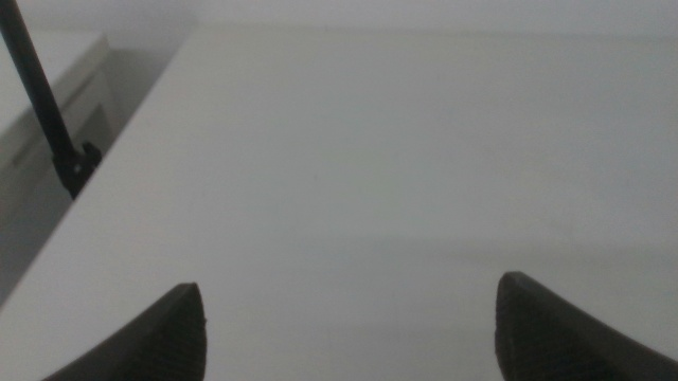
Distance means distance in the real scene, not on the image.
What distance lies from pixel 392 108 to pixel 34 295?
0.323m

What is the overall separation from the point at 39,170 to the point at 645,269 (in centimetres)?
51.0

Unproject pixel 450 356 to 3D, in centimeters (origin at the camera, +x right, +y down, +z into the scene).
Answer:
(6.0, 8.8, 25.7)

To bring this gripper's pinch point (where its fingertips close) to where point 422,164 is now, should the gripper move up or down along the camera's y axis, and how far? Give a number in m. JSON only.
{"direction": "up", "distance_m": 0.052}

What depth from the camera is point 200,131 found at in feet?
1.394

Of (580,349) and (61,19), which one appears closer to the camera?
(580,349)

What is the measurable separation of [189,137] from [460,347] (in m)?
0.285

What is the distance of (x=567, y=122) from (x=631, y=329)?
0.734 feet

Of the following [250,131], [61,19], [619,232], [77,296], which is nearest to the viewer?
[77,296]

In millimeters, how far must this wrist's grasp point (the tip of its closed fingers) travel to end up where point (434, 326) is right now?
166

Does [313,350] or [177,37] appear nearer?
[313,350]

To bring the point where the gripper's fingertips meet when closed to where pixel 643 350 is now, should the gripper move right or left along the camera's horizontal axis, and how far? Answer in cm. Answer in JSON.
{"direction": "right", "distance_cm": 4.7}

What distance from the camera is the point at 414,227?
33.3cm

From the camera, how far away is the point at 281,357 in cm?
25.8

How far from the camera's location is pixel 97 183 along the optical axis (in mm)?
371

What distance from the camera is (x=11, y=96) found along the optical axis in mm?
455

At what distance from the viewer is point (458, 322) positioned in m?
0.273

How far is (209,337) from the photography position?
268 mm

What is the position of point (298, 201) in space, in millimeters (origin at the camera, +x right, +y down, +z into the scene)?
(-30, 8, 353)

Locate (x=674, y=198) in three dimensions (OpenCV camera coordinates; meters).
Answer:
(0.246, 0.006, 0.353)

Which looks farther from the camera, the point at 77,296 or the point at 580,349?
the point at 77,296

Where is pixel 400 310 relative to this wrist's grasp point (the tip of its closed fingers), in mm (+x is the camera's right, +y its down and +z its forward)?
(32, 39, 160)

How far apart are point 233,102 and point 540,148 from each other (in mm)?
283

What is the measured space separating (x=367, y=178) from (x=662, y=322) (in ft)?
0.685

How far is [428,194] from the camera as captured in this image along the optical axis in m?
0.360

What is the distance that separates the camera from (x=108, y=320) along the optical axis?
0.278 metres

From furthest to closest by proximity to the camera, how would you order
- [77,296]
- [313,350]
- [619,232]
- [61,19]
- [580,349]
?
[61,19]
[619,232]
[77,296]
[313,350]
[580,349]
